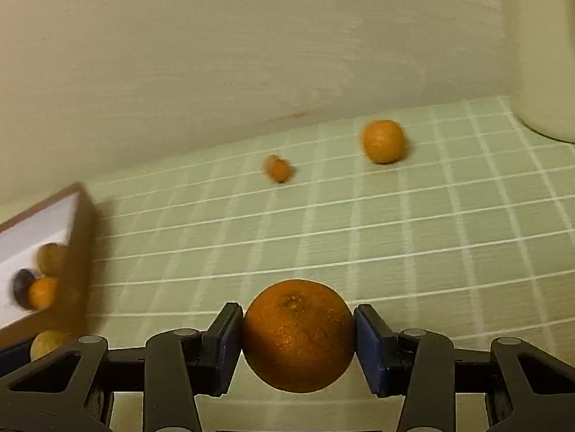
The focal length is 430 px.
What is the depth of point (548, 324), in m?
0.203
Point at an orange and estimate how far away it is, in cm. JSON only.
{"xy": [298, 325], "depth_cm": 12.1}
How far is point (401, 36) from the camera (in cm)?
41.0
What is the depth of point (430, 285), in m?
0.252
